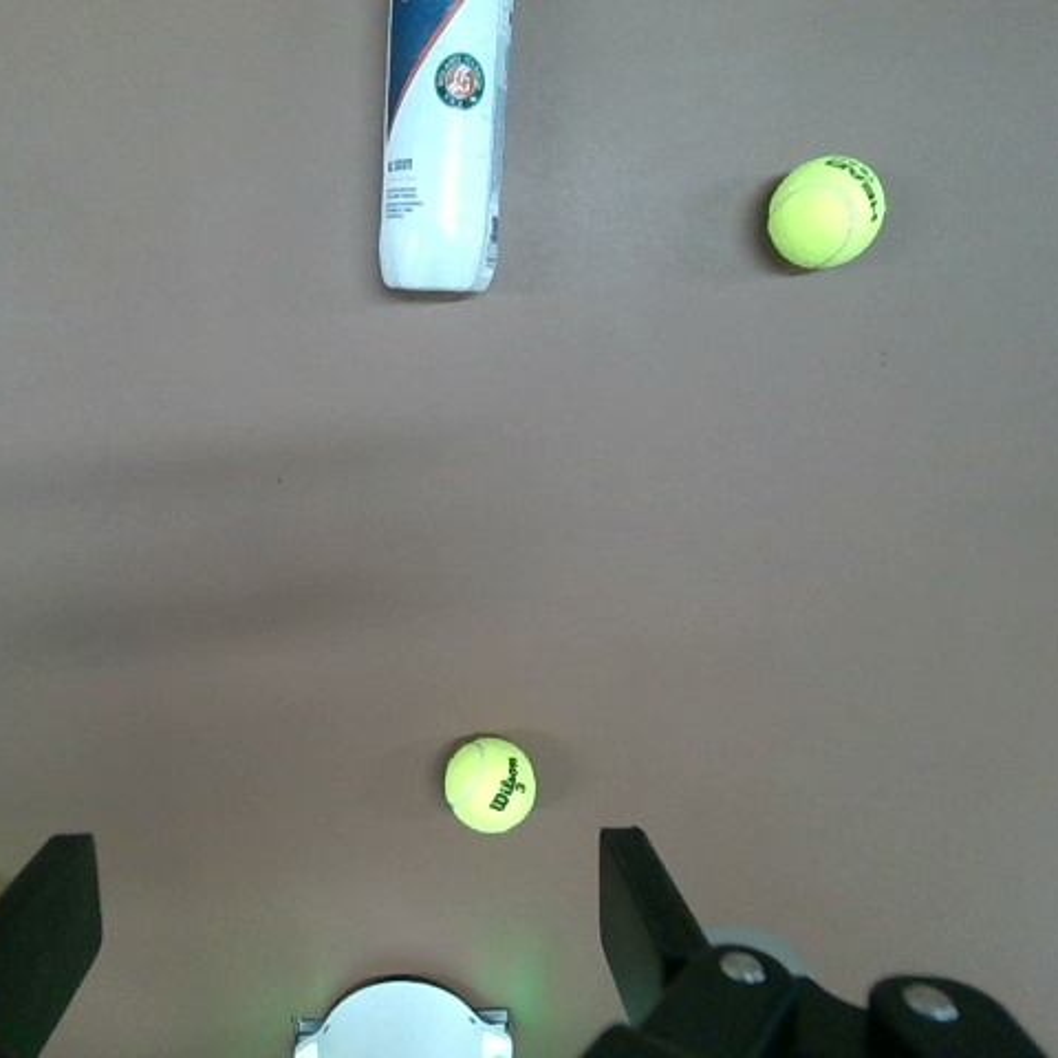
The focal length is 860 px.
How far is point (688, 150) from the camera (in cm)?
55.9
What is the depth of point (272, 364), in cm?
60.0
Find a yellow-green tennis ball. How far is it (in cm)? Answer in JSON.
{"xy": [829, 203], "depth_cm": 51.7}
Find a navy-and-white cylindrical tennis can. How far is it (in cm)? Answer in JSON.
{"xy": [448, 45], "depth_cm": 48.5}
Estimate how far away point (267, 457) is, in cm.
61.7
